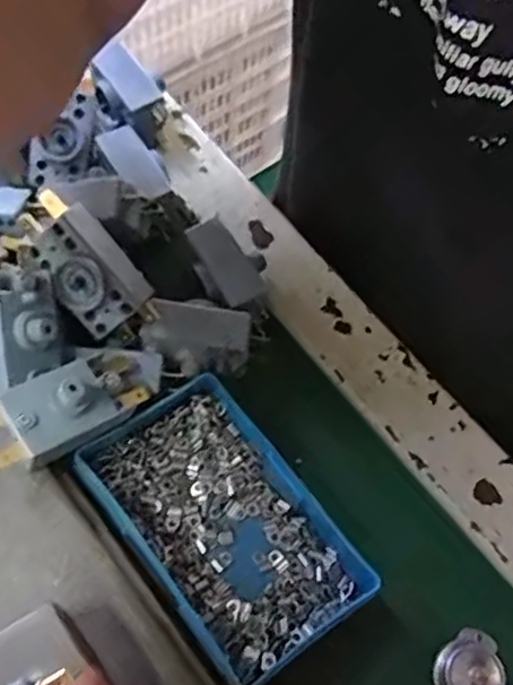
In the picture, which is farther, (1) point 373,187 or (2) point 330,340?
(1) point 373,187

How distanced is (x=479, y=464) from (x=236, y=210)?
173mm

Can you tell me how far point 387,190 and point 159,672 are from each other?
10.05 inches

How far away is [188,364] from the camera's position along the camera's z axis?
0.299 m

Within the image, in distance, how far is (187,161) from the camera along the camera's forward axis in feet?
1.226

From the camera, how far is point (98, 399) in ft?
0.834

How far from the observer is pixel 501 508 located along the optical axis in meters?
0.290

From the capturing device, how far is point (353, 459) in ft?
1.607

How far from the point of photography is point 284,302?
13.37 inches

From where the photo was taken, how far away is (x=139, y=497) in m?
0.271

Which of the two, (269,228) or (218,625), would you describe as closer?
(218,625)

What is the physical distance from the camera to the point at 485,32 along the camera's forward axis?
220mm

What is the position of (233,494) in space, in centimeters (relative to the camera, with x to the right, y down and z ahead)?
(-1.1, 6.6, 28.0)

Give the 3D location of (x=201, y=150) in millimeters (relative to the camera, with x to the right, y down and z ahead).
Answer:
(-30, -96, 376)

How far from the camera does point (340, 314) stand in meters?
0.334

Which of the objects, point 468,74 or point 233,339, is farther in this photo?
point 233,339

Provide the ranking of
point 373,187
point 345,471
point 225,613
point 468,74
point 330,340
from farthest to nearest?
point 345,471 > point 373,187 > point 330,340 > point 225,613 > point 468,74

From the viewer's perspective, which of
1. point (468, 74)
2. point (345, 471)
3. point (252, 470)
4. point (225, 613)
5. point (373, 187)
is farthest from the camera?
point (345, 471)

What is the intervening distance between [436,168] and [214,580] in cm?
22.6

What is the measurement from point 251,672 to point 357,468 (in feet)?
0.869

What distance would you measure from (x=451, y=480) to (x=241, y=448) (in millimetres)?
94

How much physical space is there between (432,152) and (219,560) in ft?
0.729

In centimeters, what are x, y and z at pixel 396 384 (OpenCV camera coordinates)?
(6.4, 2.2, 31.8)
